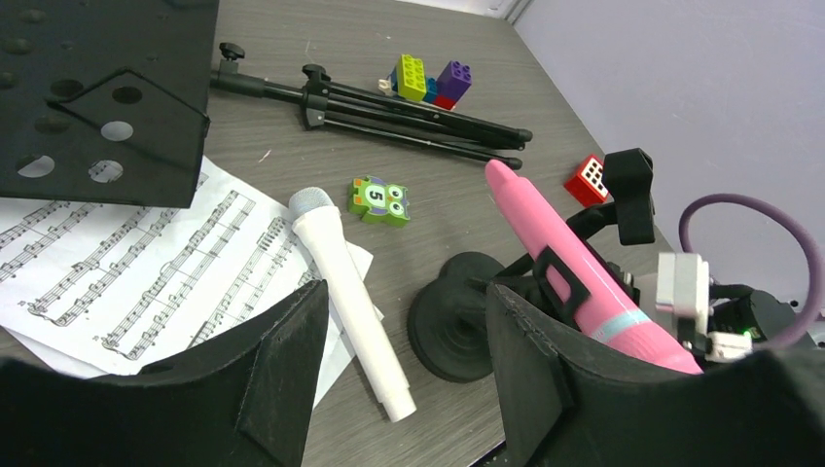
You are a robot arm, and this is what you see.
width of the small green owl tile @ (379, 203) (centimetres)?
Probably around 7.0 cm.
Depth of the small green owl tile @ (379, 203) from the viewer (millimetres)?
It's roughly 475 mm from the lens.
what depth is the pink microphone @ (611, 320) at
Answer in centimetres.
That's 24.3 cm.
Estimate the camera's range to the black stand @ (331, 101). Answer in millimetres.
About 498 mm.
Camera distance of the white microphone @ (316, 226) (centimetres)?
I'd say 39.5 cm.
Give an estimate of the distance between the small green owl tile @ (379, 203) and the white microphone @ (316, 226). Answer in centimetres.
roughly 10.0 cm
